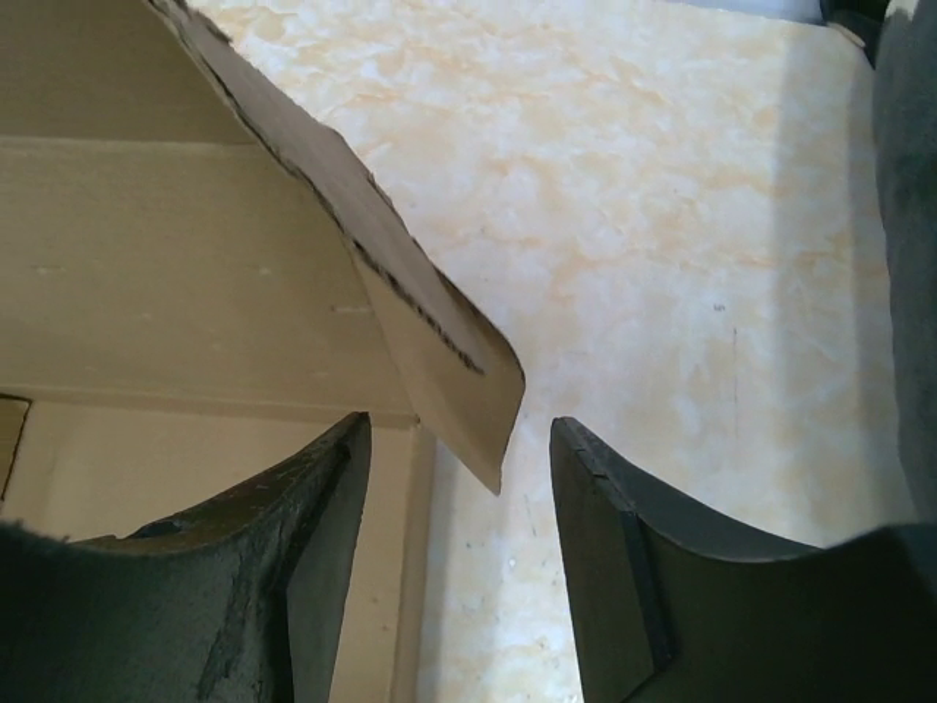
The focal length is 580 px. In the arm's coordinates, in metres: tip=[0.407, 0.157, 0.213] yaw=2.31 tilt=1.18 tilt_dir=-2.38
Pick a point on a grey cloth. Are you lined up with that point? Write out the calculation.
Grey cloth: at (905, 72)
Where the gripper would land, going straight down: (477, 492)
Gap right in the picture ~ 0.228 m
Gap up in the picture ~ 0.207 m
Picture right, in the arm's axes = (cos(yaw), sin(yaw)) = (cos(2.31), sin(2.31)) = (-0.674, 0.739)
Picture up, in the arm's axes = (-sin(yaw), cos(yaw)) = (-0.739, -0.674)
Move = gap right * picture right + gap up * picture up = 0.228 * (-0.674, 0.739) + 0.207 * (-0.739, -0.674) = (-0.307, 0.029) m
Target = tip + move = (0.407, 0.157) + (-0.307, 0.029) = (0.100, 0.186) m
Distance to move = sqrt((-0.307)**2 + 0.029**2) = 0.308 m
Lined up (within 0.02 m)? 0.308 >= 0.02, so no
